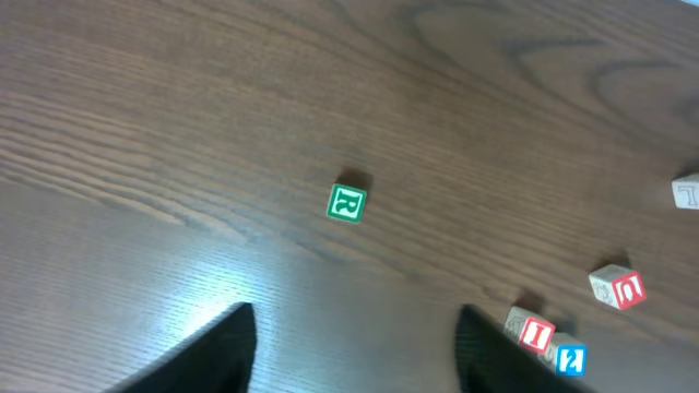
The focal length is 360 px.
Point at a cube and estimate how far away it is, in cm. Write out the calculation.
Location: (615, 280)
Edge pixels: (609, 266), (626, 308)
Apparent span = √((626 - 609)² + (308 - 266)²) = 45 px
Physical span ≈ 4.2 cm
Distance = focal length · physical span / apparent span = 360 · 4.2 / 45 = 33.6 cm
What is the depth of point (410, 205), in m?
0.35
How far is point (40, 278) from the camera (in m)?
0.33
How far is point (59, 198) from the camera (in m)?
0.32
